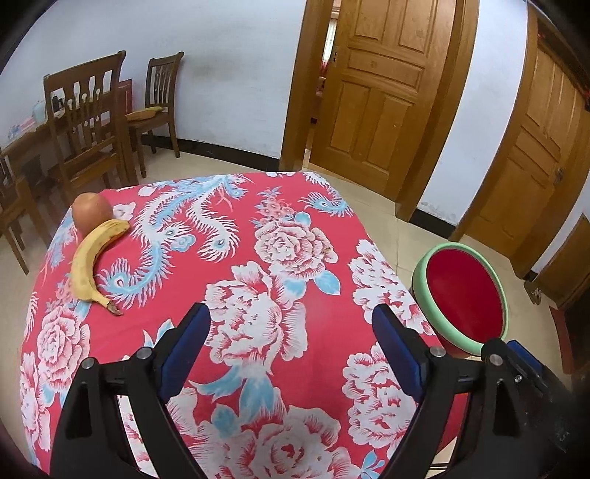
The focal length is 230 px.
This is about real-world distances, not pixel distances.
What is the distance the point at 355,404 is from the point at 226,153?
5.834 feet

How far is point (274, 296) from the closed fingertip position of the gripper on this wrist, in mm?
129

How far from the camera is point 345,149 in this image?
1.582m

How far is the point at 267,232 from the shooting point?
1.081ft

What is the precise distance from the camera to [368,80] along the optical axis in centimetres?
117.8

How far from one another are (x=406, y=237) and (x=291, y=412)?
4.427ft

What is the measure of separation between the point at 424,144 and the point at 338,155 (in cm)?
68.4

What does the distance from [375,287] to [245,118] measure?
1513 mm

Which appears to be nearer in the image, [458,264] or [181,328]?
[181,328]

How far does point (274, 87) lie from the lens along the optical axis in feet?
3.872

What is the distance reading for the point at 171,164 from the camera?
156.4 centimetres

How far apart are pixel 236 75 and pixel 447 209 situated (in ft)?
5.495

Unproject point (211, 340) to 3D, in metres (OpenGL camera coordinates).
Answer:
(-0.082, -0.096, -0.204)

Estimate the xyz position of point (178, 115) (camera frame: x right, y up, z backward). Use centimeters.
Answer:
(-95.1, 107.8, -148.8)

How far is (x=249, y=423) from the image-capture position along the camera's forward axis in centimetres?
15.1

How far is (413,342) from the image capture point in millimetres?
76

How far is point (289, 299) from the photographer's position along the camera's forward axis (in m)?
0.254

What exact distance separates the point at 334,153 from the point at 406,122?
61.9 cm

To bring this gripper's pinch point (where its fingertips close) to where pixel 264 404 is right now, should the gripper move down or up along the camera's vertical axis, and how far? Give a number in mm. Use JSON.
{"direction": "down", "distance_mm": 109}

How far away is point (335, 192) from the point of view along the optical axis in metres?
0.443

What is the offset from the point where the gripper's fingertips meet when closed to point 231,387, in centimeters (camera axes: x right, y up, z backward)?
(-5.7, -9.6, -4.3)

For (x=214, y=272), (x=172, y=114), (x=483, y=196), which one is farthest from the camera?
(x=172, y=114)

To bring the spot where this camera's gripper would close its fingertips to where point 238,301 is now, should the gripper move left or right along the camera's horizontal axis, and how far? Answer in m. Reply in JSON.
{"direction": "left", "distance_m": 0.060}

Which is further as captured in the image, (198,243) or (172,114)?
(172,114)

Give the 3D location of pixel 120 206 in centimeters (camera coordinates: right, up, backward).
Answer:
(-31.4, 7.0, -32.2)

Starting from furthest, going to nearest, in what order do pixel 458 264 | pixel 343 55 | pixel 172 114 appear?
pixel 172 114 > pixel 343 55 > pixel 458 264

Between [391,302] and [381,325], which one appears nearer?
[381,325]
